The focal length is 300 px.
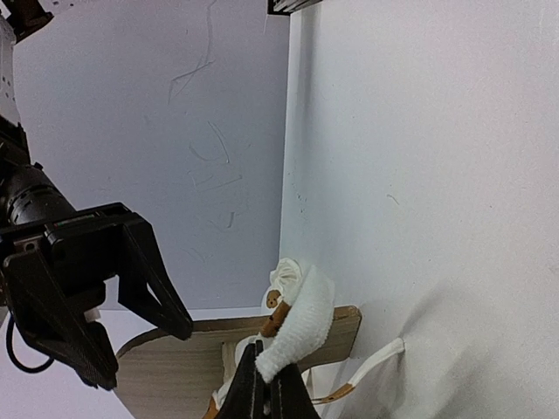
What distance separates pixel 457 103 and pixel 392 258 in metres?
0.114

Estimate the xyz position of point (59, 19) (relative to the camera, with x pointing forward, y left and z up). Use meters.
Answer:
(0.412, 0.425, 0.372)

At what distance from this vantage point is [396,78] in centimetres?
17.0

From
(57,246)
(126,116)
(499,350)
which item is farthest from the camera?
(126,116)

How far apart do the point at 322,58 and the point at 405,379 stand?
32.3 cm

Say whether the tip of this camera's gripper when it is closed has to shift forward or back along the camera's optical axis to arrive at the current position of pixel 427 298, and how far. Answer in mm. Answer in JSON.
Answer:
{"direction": "forward", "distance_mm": 58}

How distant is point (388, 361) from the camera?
0.633 ft

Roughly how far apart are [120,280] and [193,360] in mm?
101

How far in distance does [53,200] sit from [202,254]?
56.2 cm

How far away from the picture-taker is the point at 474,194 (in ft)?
0.374

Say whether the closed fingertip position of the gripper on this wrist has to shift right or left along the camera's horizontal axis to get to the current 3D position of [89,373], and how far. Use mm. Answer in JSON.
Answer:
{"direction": "left", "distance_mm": 87}

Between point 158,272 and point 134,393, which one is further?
point 134,393

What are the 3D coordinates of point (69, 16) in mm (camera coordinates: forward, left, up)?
(414, 402, 375)

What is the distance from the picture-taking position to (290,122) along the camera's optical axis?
19.96 inches

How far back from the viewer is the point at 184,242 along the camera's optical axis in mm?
697

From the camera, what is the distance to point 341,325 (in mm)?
237

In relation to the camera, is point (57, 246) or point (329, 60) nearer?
point (57, 246)

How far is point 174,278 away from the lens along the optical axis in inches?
29.50

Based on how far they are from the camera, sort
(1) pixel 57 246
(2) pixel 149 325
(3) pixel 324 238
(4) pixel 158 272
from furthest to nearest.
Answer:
(2) pixel 149 325
(3) pixel 324 238
(4) pixel 158 272
(1) pixel 57 246

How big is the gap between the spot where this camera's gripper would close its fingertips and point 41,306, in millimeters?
109

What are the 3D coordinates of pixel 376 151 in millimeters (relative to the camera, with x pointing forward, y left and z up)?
(210, -78, 40)

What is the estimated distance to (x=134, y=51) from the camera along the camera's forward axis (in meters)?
0.479

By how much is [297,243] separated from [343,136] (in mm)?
270

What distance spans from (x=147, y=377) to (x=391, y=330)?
230 mm

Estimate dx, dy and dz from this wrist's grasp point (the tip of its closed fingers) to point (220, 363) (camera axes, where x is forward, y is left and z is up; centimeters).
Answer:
(14.7, 4.5, -9.0)

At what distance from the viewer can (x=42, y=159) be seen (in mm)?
543

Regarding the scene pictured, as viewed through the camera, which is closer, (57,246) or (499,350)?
(499,350)
